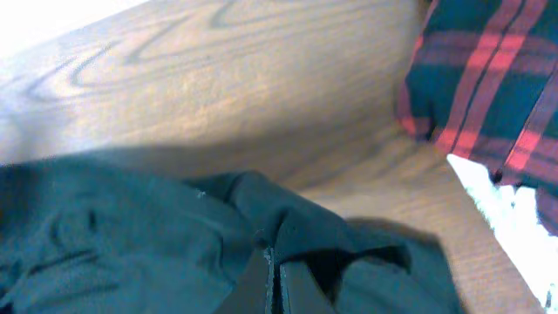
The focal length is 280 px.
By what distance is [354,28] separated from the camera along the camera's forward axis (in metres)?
0.323

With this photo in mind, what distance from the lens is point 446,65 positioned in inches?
8.83

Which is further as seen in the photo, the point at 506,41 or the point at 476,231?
the point at 476,231

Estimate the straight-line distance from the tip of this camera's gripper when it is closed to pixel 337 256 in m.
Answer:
0.174

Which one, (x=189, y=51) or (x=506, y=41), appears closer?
(x=506, y=41)

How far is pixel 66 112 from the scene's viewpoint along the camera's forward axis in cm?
41.3

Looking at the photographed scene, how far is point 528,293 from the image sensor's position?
217 millimetres

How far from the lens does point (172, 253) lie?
0.998 ft

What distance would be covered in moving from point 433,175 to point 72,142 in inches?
17.78

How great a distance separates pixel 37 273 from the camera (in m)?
0.332

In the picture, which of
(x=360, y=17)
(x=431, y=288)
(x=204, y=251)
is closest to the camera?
(x=431, y=288)

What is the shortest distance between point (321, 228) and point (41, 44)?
1.813ft

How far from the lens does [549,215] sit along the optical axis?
20.4 centimetres

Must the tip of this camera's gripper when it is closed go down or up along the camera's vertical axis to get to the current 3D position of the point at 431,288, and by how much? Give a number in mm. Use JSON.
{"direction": "down", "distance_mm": 73}

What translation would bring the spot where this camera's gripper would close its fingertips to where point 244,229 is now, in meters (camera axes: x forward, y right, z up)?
(0.190, -0.032, -0.040)

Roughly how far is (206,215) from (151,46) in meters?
0.263

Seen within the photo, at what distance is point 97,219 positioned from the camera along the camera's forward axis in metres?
0.340

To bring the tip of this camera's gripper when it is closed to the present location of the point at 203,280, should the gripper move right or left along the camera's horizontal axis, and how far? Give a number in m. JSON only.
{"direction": "left", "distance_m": 0.074}

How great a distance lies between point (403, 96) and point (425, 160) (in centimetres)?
6.4

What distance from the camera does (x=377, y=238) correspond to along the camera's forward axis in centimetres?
25.2

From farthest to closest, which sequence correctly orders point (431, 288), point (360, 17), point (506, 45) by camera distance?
point (360, 17) > point (431, 288) > point (506, 45)

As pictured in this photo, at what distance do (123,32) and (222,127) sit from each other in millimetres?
248

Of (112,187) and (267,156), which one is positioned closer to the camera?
(267,156)

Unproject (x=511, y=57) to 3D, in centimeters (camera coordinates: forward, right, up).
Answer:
(20.4, 17.1, 7.2)

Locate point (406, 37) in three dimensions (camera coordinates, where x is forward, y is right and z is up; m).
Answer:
(0.302, 0.140, 0.127)

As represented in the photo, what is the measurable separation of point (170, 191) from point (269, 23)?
9.45 inches

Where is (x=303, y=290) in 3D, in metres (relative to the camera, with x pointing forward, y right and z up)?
(0.061, 0.006, -0.029)
